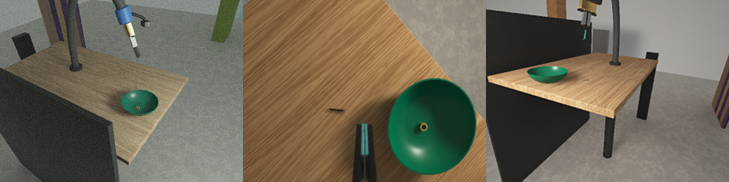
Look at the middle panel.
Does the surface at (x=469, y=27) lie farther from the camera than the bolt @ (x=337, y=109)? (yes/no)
yes
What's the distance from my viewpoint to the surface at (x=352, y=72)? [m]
0.350
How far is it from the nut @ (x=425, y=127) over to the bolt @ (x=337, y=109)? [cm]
19.0
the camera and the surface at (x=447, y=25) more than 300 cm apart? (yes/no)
no
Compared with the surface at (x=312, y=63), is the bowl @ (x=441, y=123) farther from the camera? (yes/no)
yes
